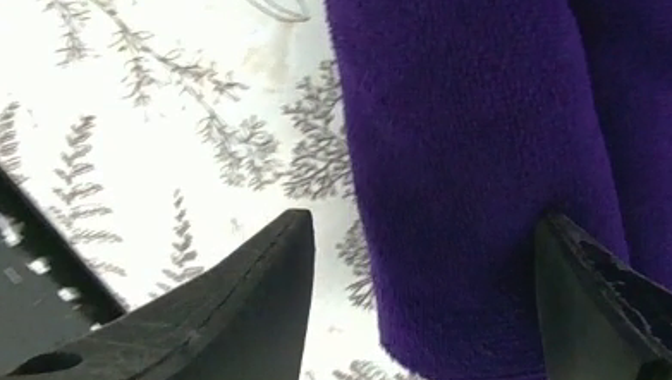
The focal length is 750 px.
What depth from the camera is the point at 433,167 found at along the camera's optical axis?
0.480 feet

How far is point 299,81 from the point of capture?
18.0 cm

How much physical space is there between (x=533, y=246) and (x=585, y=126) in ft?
0.085

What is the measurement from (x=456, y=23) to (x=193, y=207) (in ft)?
0.293

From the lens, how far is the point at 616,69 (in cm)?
15.3

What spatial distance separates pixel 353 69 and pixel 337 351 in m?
0.084

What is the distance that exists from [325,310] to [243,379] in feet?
0.335

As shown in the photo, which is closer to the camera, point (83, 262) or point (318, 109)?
point (318, 109)

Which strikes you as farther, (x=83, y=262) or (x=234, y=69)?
(x=83, y=262)

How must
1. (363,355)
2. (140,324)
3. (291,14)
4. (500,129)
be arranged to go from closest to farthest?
(140,324) → (500,129) → (291,14) → (363,355)

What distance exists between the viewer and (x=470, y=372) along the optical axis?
6.12 inches

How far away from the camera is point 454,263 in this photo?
150 millimetres

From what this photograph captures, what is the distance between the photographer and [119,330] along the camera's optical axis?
0.092 metres

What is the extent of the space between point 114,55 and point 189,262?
55 millimetres

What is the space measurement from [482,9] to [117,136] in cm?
10.2

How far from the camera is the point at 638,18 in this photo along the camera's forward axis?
0.150 meters

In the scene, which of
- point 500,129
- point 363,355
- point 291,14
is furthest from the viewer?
point 363,355

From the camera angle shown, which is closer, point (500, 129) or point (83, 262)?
point (500, 129)

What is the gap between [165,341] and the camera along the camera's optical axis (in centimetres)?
8.7

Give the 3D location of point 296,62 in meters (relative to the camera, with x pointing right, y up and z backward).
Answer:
(-0.009, 0.030, -0.179)

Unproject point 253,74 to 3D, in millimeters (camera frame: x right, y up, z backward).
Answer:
(-19, 28, -182)

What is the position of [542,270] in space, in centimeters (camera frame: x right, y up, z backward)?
(3.7, -1.5, -13.2)

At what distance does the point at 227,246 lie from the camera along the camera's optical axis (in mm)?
197
